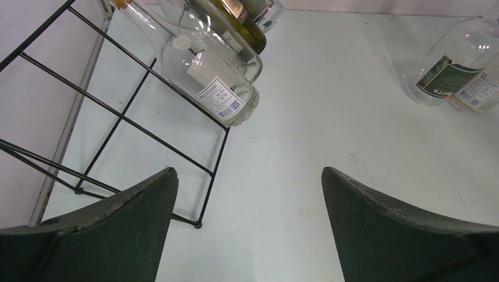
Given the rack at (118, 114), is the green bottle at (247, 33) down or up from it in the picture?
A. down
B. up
B
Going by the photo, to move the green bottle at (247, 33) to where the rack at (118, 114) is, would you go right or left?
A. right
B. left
B
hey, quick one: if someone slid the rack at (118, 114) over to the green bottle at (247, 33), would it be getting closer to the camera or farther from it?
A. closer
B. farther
B
